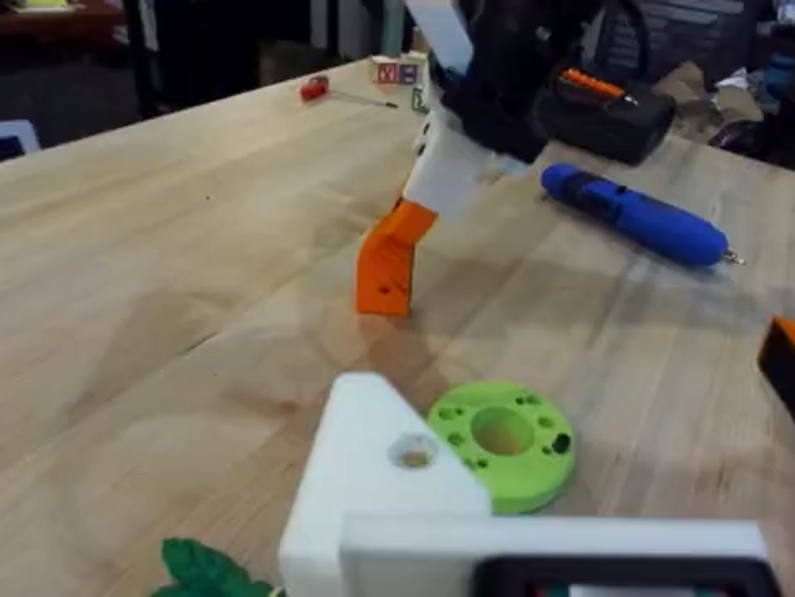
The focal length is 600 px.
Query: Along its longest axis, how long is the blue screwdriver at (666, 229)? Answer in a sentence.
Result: The longest measurement of the blue screwdriver at (666, 229) is around 23.2 cm.
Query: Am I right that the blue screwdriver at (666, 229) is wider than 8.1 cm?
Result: nope
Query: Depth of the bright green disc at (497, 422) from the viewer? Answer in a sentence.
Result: The picture puts the bright green disc at (497, 422) at a depth of 37.7 cm.
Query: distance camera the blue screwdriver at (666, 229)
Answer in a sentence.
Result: The distance from the camera to the blue screwdriver at (666, 229) is 59.4 cm.
